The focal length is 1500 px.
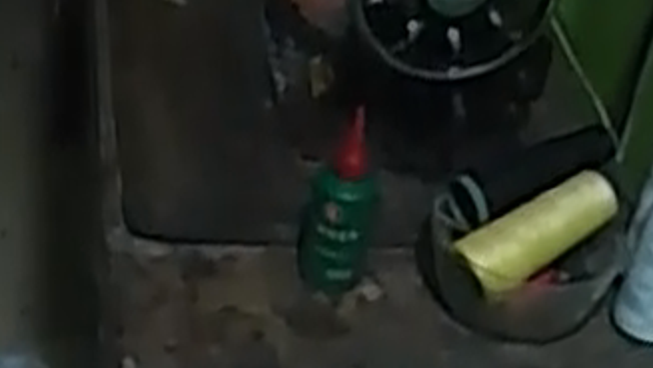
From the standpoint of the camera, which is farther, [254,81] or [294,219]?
[254,81]

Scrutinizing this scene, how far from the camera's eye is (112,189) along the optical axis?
37.58 inches

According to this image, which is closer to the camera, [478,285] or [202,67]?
[478,285]

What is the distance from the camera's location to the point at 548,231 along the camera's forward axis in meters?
0.906

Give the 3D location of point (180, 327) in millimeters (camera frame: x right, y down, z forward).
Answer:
(-87, 85, 897)

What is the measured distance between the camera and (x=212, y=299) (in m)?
0.922

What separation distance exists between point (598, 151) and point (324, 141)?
183 mm

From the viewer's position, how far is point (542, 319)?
0.921 m

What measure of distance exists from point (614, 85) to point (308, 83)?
24.1cm

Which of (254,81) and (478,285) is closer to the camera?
(478,285)

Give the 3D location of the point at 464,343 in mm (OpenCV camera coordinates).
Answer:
(82, 95, 895)

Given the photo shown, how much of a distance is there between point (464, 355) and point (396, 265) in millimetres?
96

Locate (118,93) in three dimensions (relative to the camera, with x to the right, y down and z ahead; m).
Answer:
(-0.144, -0.063, 1.044)

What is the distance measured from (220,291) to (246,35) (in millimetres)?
273

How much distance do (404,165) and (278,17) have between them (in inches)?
8.15

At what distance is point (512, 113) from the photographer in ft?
3.265

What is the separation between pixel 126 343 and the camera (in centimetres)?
87.4

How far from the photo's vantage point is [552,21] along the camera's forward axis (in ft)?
3.104

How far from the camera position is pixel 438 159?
100.0cm

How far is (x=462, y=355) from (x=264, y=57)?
0.321 meters

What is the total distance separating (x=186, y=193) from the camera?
3.217 feet
